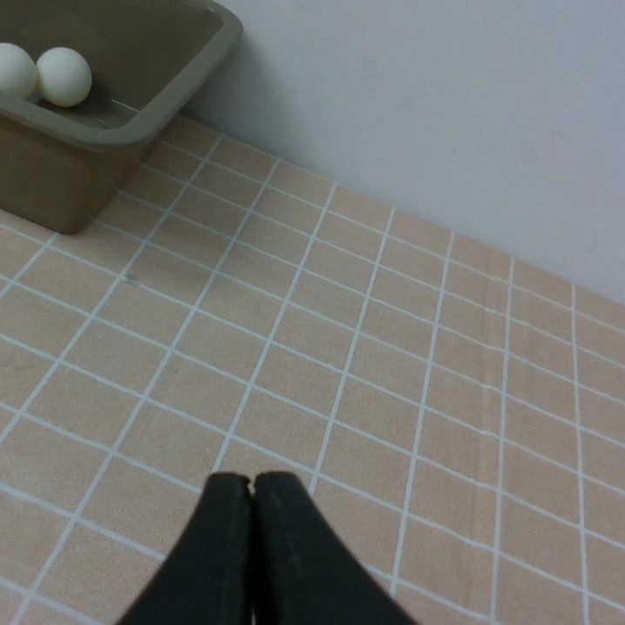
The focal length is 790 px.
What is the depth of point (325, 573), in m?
0.085
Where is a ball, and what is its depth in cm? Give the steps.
Position in the image: (64, 68)
Opposite edges: (38, 77), (91, 77)
Span in pixels = 91 - 38 = 53 px
True span ≈ 3.7 cm
Distance = focal length · true span / span in pixels = 790 · 3.7 / 53 = 55.2 cm
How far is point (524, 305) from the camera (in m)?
0.567
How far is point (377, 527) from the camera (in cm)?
39.0
